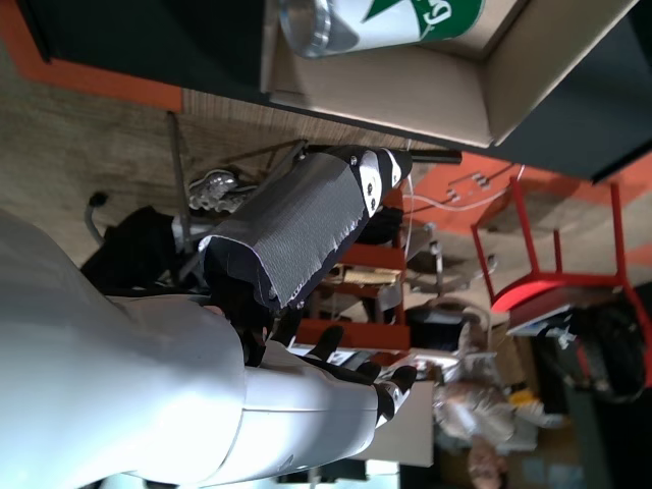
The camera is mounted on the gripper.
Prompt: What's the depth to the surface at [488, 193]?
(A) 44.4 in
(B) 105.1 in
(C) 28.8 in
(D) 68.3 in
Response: D

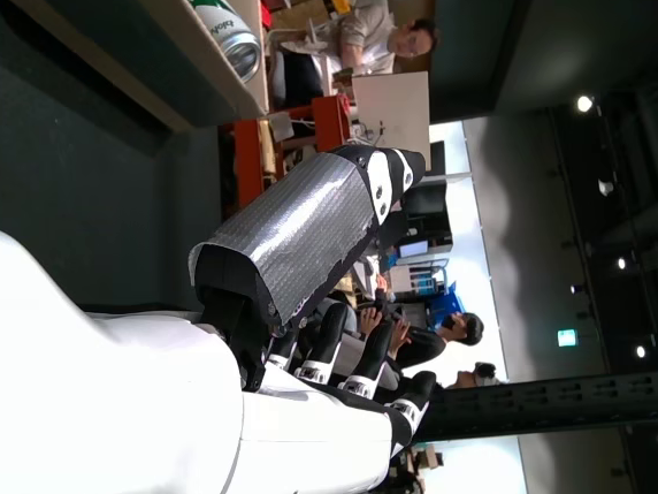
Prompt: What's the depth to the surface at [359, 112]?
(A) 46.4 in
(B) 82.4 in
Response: B

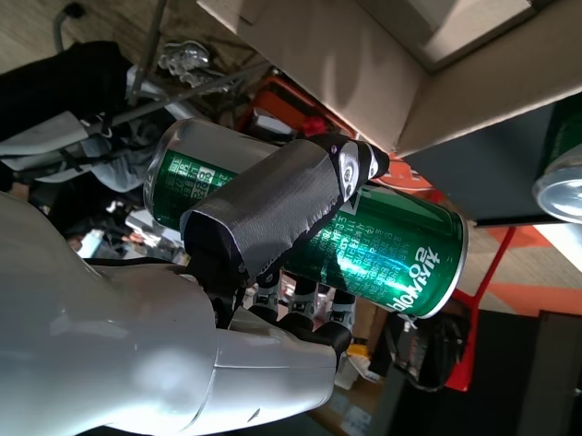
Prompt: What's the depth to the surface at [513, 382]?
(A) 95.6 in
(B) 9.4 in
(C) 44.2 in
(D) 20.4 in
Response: A

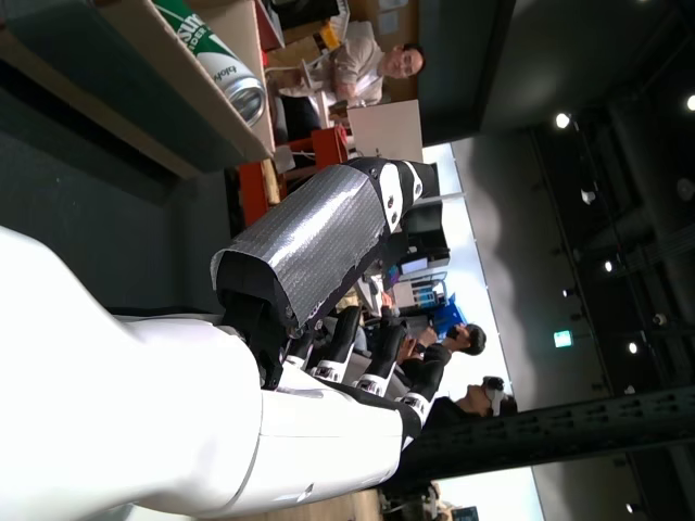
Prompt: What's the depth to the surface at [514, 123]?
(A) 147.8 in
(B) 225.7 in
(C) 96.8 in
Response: B

